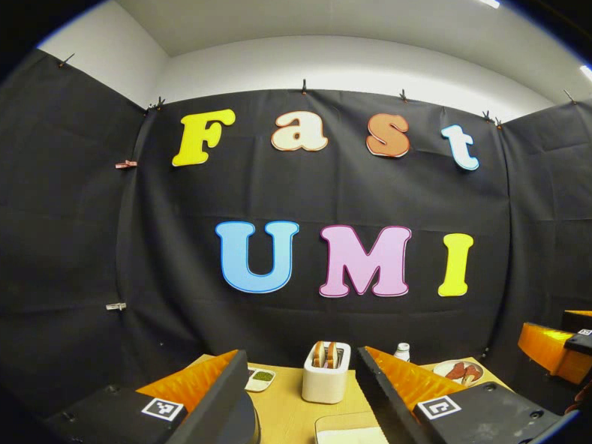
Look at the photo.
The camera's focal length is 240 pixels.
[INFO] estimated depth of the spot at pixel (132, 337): 84cm.
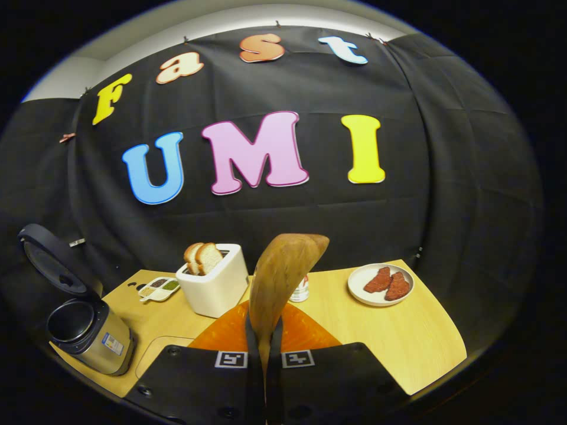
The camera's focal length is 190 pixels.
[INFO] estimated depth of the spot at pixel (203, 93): 57cm.
